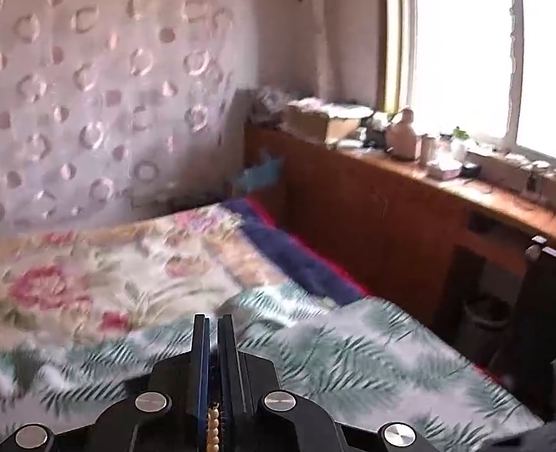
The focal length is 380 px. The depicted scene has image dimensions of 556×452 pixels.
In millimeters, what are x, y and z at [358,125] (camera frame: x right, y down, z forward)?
(432, -520, 1943)

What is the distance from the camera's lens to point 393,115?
198.3cm

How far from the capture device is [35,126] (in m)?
1.631

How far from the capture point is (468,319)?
59.44 inches

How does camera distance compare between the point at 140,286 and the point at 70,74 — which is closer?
the point at 140,286

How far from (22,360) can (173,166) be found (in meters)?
1.653

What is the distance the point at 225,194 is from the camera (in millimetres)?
2295

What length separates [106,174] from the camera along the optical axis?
196.3cm

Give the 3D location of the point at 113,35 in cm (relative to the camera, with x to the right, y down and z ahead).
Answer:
(-82.8, -101.2, 170.0)

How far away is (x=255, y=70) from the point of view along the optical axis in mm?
2272

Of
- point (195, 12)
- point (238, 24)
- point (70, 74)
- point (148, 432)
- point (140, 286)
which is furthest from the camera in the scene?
point (238, 24)

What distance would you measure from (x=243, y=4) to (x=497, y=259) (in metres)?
1.948

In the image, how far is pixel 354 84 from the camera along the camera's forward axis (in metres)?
2.117

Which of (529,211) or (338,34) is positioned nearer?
(529,211)

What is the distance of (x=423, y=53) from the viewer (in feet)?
6.006

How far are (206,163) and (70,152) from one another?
825 mm

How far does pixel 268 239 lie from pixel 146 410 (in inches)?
53.03

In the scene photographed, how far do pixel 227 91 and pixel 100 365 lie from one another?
1855mm

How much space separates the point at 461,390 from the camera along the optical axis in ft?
1.429

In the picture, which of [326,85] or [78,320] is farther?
[326,85]

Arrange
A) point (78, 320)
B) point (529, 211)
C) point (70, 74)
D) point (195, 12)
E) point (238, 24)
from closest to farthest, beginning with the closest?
point (78, 320) → point (529, 211) → point (70, 74) → point (195, 12) → point (238, 24)

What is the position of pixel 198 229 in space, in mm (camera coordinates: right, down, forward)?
(-306, 14, 1454)

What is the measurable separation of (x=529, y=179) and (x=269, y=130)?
1.433m
